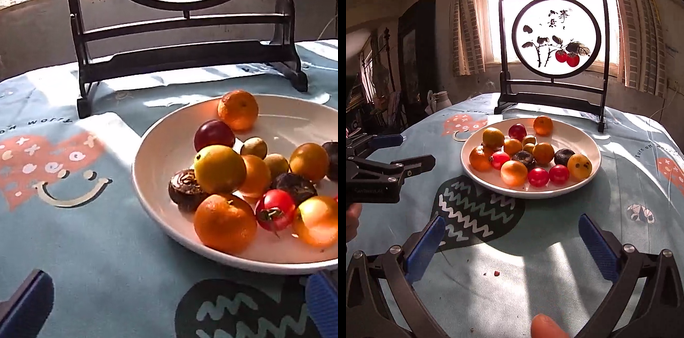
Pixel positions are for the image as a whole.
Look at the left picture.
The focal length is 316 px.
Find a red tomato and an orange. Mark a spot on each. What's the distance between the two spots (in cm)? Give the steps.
Red tomato: pixel (275, 209), depth ≈ 21.4 cm
Orange: pixel (225, 222), depth ≈ 20.6 cm
Difference in the image plane ≈ 3.8 cm
Depth difference = 21.4 - 20.6 = 0.8 cm
Distance = √(difference in the image plane² + depth difference²) = √(3.8² + 0.8²) = 3.9 cm
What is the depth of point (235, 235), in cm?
20.7
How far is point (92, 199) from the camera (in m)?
0.292
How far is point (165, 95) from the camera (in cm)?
45.8
